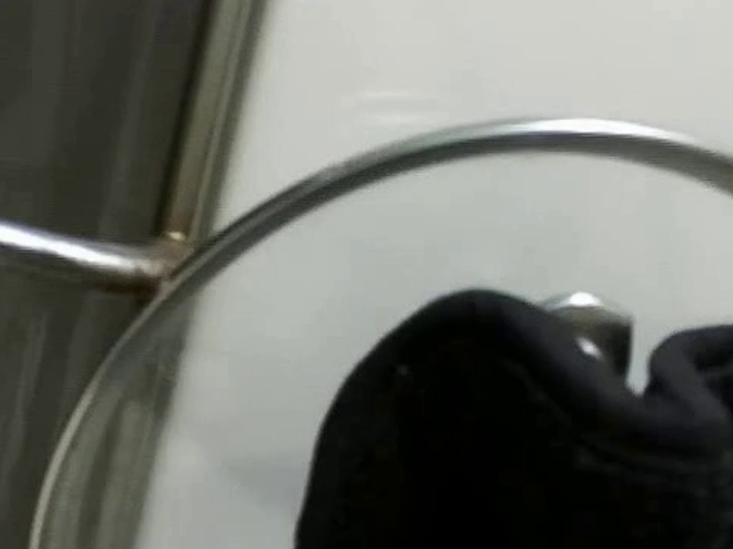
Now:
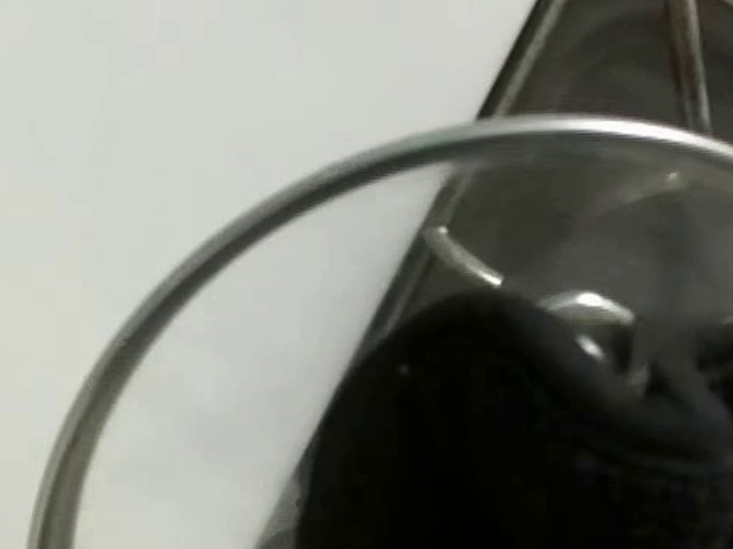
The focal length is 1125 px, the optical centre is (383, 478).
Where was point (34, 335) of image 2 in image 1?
out of view
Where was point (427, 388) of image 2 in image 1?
moved
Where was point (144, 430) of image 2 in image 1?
out of view
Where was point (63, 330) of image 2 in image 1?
out of view
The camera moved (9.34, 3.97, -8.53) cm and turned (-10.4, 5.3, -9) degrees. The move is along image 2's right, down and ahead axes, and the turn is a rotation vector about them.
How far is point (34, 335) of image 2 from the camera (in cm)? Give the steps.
In image 1: out of view, so can't triangulate
Depth ≈ 33.4 cm
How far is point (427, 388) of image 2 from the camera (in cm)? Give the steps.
In image 1: it moved, so can't triangulate
Depth ≈ 15.9 cm
